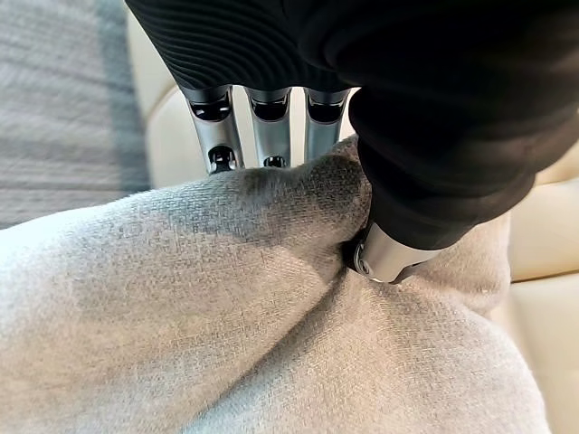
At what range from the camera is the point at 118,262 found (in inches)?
3.16

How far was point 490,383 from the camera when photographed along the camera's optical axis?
0.09 metres

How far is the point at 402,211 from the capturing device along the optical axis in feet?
0.20

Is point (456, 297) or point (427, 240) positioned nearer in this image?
point (427, 240)

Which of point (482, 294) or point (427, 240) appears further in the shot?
point (482, 294)

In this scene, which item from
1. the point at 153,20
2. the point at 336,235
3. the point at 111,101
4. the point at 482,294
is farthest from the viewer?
the point at 111,101

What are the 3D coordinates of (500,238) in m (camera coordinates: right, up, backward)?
(0.078, -0.002, -0.109)

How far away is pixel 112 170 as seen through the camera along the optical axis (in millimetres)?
450

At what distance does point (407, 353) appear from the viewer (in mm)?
100

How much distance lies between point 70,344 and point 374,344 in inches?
3.94

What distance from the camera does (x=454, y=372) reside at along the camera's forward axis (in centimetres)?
9.6

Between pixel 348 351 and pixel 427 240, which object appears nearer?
pixel 427 240

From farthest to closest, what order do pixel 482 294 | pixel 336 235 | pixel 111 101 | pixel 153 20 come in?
pixel 111 101 → pixel 482 294 → pixel 336 235 → pixel 153 20

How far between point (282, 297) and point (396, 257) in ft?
0.12

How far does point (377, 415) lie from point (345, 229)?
0.07 metres

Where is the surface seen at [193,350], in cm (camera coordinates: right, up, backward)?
(-3.1, -3.6, -8.6)

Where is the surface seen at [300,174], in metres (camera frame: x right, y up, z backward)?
(0.001, 0.017, -0.084)

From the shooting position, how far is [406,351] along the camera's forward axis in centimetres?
10.1

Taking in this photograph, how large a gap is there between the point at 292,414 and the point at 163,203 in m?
0.08

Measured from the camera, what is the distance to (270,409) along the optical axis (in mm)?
89

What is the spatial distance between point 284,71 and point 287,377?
9.3 cm

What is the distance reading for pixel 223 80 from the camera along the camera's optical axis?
8.8cm
